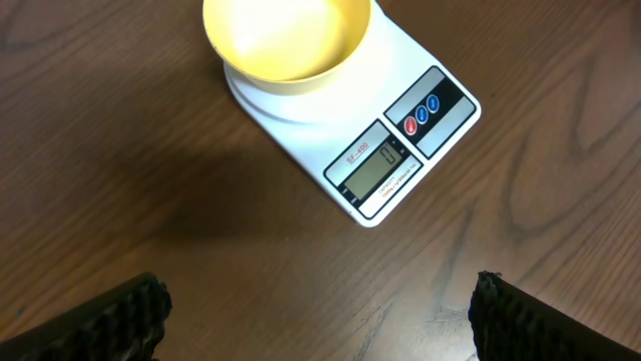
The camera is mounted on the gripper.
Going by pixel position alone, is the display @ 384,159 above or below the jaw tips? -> In the picture, the display @ 384,159 is above the jaw tips.
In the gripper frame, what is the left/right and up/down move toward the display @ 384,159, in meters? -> The sideways and vertical offset from the gripper's axis to the display @ 384,159 is 0.051 m right and 0.031 m down.
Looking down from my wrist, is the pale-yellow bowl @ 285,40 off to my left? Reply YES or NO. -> YES
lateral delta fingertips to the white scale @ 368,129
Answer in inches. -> Maybe 1.5 in right.
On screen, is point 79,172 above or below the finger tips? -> Point 79,172 appears above the finger tips in the picture.
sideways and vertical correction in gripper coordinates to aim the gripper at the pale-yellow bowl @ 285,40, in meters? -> Move the gripper 0.031 m left and 0.058 m up.
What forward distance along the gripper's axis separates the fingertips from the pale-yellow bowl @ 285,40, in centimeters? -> Approximately 22.1 cm.
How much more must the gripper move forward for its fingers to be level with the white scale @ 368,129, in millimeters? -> Still 191 mm.
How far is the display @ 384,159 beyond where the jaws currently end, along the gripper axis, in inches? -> 7.1 in ahead.
